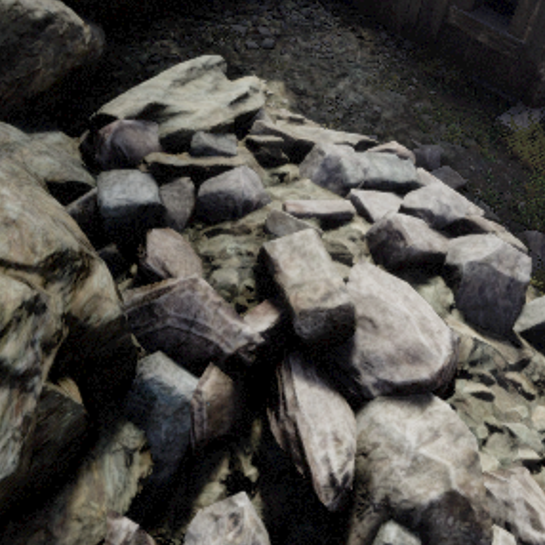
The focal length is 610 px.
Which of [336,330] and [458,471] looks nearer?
[458,471]

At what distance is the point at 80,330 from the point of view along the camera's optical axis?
426 cm

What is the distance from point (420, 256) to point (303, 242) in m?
1.21

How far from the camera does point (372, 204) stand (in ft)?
21.1

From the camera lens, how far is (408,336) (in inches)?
202

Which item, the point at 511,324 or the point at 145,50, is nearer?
the point at 511,324

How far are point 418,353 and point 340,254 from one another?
1257mm

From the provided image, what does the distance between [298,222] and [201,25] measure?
5.07m

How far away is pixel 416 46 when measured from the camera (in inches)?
382

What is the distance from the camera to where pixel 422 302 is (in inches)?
215

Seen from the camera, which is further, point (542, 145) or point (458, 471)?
point (542, 145)

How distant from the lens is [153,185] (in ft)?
20.6

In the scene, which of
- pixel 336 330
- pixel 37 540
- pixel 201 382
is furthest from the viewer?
pixel 336 330

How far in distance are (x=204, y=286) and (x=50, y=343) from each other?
1.46m

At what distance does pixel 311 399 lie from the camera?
488 centimetres

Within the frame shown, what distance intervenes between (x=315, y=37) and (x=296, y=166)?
3557mm

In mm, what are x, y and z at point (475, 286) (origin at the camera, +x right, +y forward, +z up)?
(1974, 5841, -120)

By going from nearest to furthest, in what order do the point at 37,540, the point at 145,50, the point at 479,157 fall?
1. the point at 37,540
2. the point at 479,157
3. the point at 145,50

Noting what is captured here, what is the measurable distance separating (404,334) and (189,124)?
338cm

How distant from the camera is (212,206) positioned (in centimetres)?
624

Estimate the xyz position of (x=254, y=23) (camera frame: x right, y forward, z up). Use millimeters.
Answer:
(-305, 9623, 4125)

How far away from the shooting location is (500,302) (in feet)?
19.2

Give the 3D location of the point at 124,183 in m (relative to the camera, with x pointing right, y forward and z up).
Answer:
(-1.44, 6.23, 0.92)
